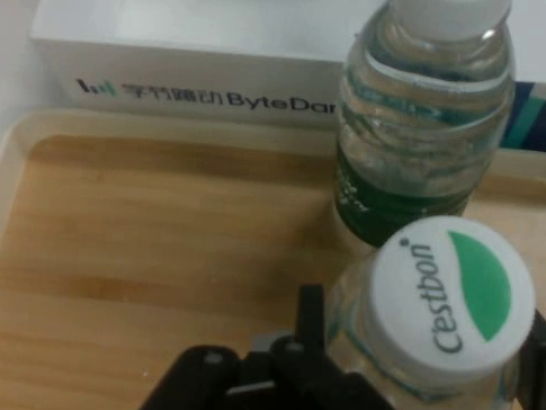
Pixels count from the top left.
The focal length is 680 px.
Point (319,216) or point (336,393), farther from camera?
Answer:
point (319,216)
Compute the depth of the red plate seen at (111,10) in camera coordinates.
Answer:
can't see any red plate
